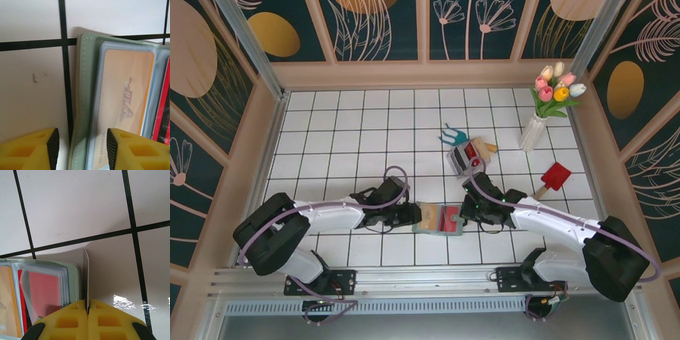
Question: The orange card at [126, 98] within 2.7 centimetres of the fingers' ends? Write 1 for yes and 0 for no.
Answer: 0

